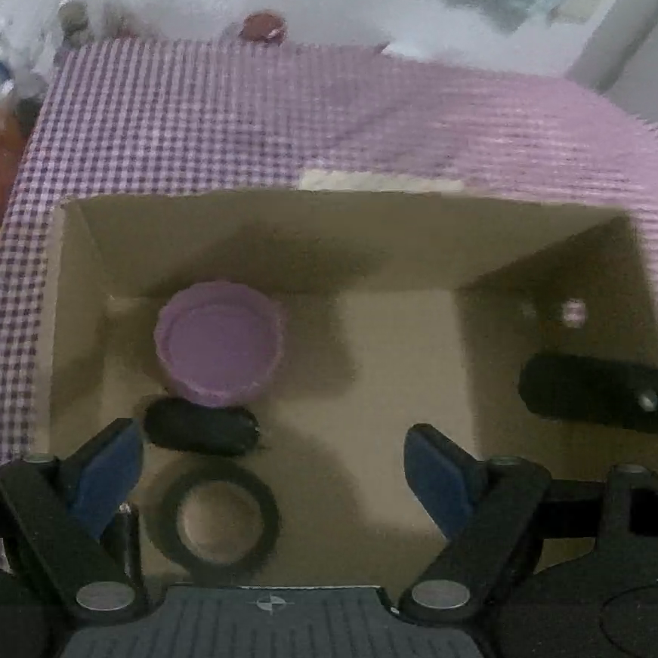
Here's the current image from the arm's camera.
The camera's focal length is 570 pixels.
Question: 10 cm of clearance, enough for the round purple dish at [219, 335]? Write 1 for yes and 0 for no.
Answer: 1

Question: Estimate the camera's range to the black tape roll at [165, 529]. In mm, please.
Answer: 275 mm

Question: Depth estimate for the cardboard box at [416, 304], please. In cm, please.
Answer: 34.8 cm

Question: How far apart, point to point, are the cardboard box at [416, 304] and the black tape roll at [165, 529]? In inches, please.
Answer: 7.9 in

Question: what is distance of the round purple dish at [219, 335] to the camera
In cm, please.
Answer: 31.0 cm

